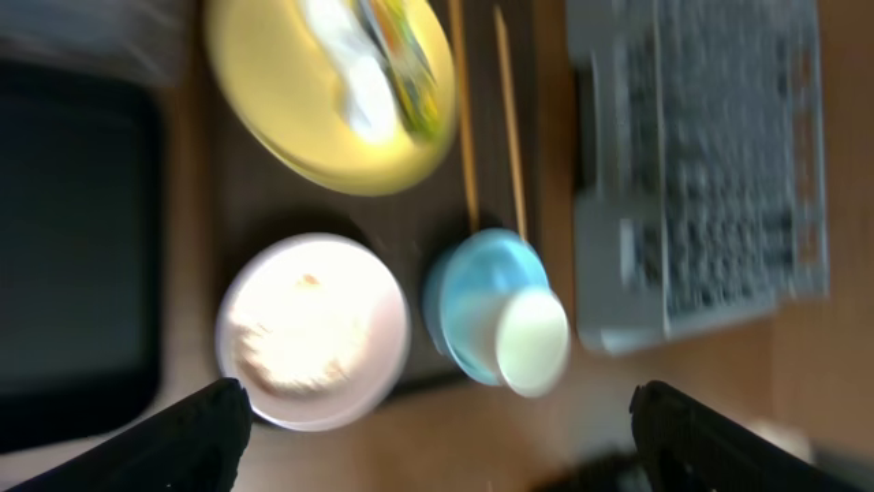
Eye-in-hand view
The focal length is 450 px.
end effector to the pale yellow plate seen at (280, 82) axial:
25.7 centimetres
hand lateral shift for the pale yellow plate:
Left: 11.2 centimetres
